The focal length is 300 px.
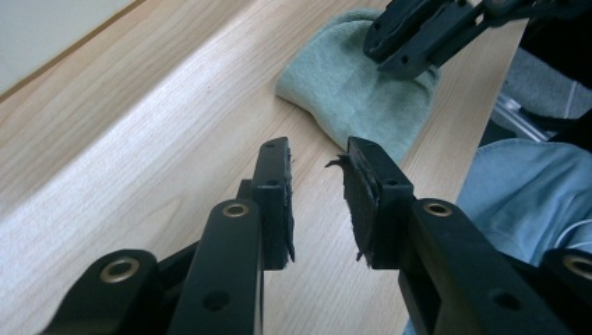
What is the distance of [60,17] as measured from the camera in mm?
134

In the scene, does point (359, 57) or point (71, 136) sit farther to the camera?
point (359, 57)

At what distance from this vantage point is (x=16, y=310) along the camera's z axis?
0.375 feet

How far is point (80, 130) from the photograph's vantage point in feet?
0.464

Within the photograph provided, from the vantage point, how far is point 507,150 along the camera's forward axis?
30.6cm

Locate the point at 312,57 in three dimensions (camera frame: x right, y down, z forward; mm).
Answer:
(8, -58, 159)

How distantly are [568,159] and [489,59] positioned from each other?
0.139m

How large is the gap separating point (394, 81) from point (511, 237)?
0.171 meters

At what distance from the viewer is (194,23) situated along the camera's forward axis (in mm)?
178

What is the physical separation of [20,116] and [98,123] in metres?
0.032

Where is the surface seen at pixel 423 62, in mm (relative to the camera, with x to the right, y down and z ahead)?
(58, -48, 136)

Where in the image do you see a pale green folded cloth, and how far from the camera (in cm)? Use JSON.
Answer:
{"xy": [356, 84], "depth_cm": 16.8}

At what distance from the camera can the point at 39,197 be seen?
0.128 metres

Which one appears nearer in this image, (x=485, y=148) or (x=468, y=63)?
(x=468, y=63)

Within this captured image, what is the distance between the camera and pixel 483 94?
0.721ft

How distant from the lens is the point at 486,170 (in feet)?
0.986

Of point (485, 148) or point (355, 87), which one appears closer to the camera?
point (355, 87)

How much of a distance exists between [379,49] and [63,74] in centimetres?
15.5
